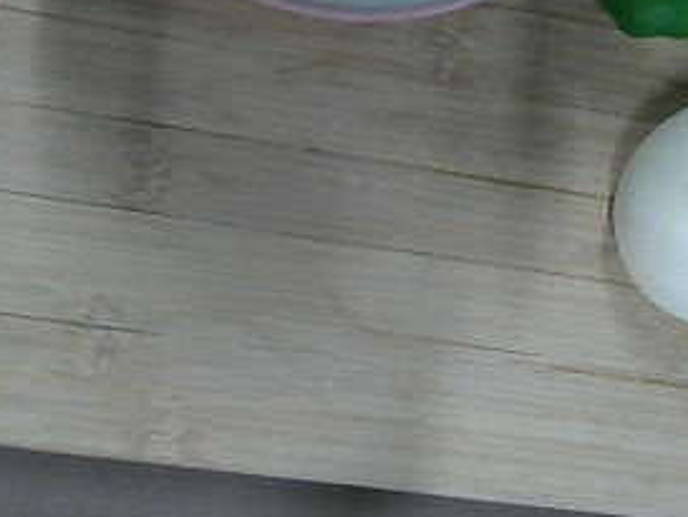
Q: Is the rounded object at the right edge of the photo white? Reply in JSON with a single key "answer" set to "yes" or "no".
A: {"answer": "yes"}
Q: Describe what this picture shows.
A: A light wooden surface made of planks fills most of the view, with a rounded white object at the right, part of something green at the top right corner, and a pink-rimmed item just showing at the top.
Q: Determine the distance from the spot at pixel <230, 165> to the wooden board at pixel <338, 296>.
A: 0.044 metres
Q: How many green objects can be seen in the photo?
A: There is one green object in view.
